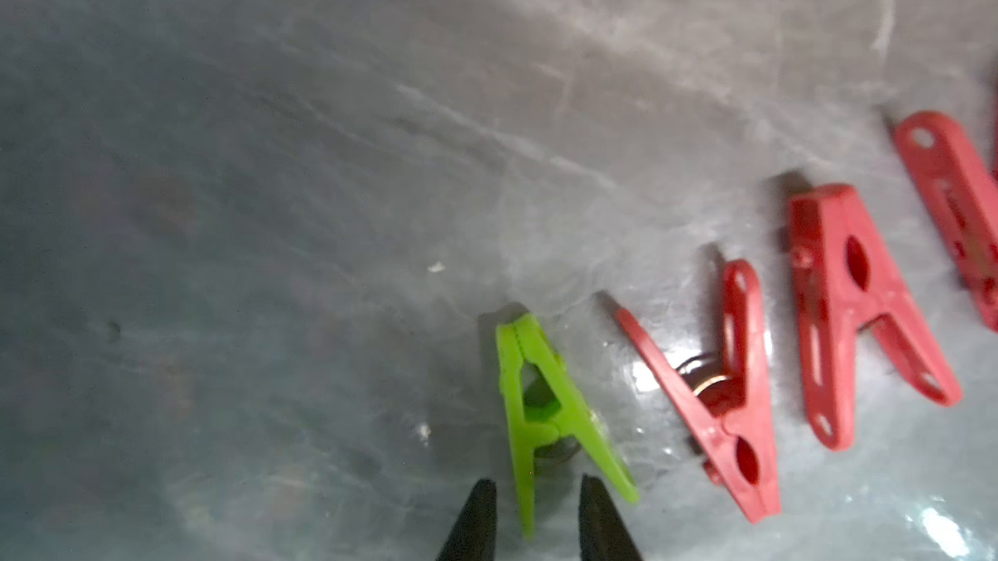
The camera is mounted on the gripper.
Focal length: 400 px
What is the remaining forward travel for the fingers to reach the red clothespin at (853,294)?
0.011 m

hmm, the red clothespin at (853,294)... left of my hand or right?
right

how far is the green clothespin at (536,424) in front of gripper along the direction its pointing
0.005 m

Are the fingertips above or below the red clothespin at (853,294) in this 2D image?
below

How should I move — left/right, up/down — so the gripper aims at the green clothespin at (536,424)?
left: 0.002 m / up: 0.017 m

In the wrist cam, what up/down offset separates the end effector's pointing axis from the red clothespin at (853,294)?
up: 0.046 m

